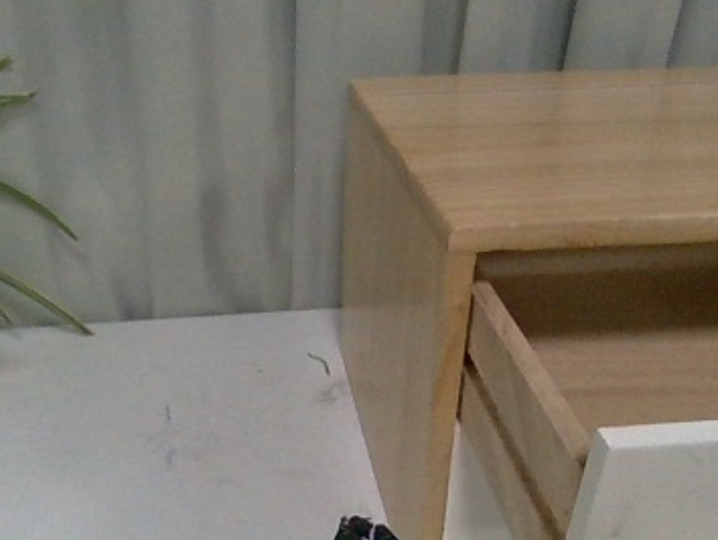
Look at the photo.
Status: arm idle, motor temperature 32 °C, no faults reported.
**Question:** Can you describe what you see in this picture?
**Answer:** A light wooden cabinet with a pulled-out, white-fronted drawer stands on a white surface in front of a pale curtain, with some green leaves at the left edge and a small dark object at the bottom.

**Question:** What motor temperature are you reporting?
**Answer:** My motor temperature is 32 °C.

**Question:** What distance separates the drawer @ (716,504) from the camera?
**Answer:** From where the picture was taken, the drawer @ (716,504) is about 9.1 in away.

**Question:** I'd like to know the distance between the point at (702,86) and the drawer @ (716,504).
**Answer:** The drawer @ (716,504) lies at a distance from the point at (702,86) of about 14.6 in.

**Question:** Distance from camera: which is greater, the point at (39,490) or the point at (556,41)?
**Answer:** Of the two, the point at (39,490) and the point at (556,41), the farther is the point at (556,41).

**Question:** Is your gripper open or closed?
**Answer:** I can't tell, because only a small dark shape shows at the bottom edge and it isn't clear whether it's part of my gripper.

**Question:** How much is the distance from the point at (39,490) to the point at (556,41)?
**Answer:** From the point at (39,490) to the point at (556,41) it is 18.3 in.

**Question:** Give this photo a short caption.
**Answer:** Wooden cabinet with an open drawer

